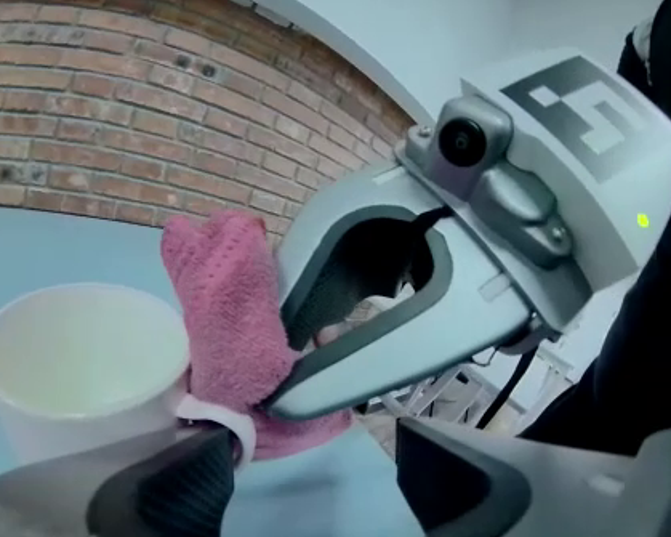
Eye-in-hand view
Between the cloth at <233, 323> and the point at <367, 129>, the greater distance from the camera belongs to the point at <367, 129>.
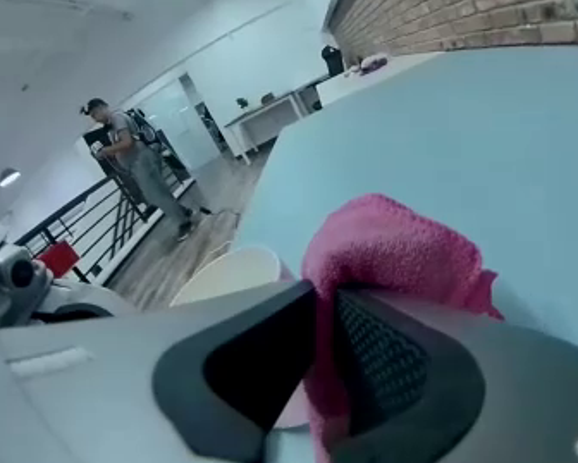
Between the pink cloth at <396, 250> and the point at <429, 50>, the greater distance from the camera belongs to the point at <429, 50>.
